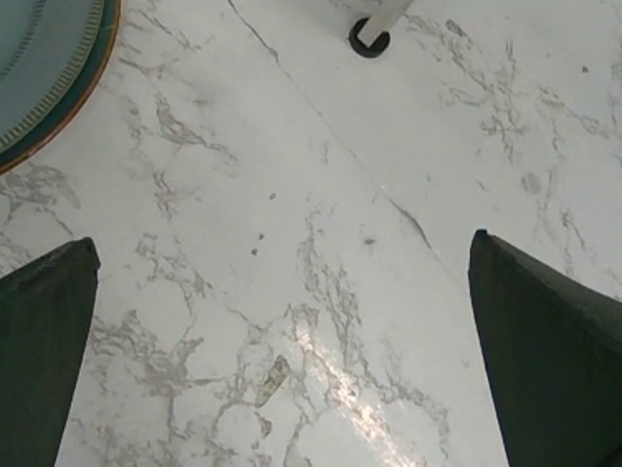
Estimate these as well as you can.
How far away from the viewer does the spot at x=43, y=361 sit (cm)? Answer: 11.8 centimeters.
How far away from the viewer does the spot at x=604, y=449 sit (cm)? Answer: 9.0 centimeters.
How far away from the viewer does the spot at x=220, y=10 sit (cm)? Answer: 35.5 centimeters.
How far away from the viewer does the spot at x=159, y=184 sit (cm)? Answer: 32.6 centimeters.
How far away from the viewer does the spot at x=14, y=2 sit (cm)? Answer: 29.6 centimeters.
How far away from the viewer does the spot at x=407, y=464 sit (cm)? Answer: 33.7 centimeters.
